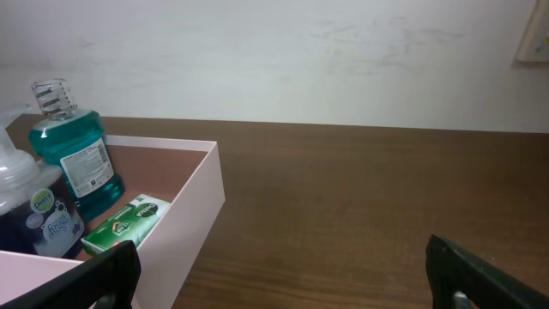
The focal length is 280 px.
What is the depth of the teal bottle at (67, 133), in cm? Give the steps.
Actual size ~ 17.2 cm
Opposite edges: (33, 85), (115, 202)
Size in the image = sqrt((115 - 33)**2 + (202 - 85)**2) = 143 px
Depth = focal length * actual size / size in the image = 280 * 17.2 / 143 = 33.7 cm
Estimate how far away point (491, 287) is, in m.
0.07
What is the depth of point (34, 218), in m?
0.26
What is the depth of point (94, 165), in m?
0.35
